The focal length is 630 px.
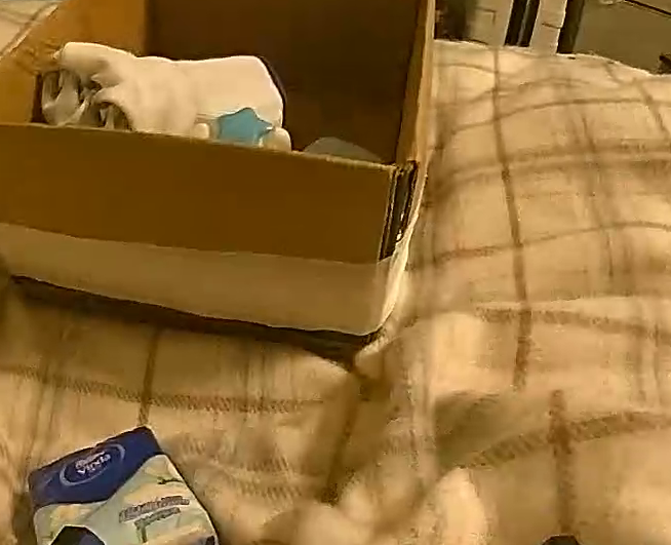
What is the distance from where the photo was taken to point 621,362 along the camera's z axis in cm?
20.7

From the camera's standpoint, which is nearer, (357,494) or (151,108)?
(357,494)

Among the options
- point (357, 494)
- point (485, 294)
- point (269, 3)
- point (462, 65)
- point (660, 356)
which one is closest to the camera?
point (357, 494)

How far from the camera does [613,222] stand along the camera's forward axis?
0.950 feet

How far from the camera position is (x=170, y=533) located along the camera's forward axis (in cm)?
17.1

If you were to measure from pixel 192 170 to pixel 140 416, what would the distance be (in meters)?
0.105

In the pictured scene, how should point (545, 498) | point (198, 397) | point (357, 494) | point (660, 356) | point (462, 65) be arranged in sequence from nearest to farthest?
point (545, 498)
point (357, 494)
point (660, 356)
point (198, 397)
point (462, 65)

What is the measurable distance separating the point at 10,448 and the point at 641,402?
24.2cm

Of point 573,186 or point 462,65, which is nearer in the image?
point 573,186

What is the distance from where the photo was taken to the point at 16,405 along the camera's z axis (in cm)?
24.4

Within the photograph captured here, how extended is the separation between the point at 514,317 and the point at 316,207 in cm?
8.2

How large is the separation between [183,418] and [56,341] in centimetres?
7.6

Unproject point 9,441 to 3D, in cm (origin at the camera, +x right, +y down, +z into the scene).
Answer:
(-13.5, 6.6, 23.1)

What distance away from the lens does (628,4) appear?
1.672 metres

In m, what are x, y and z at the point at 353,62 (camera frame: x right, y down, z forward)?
(0.012, -0.139, 0.401)

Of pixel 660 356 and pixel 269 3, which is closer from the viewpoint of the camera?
pixel 660 356

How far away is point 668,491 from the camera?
12.6 centimetres

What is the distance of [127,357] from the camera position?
0.264 metres

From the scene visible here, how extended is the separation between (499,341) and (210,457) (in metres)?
0.113

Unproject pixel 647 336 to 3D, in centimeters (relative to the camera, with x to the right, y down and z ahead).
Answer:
(11.5, 2.0, 21.3)

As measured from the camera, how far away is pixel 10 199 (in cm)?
23.5

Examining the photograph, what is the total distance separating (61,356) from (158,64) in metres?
0.145

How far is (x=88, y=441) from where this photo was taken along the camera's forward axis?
0.779ft
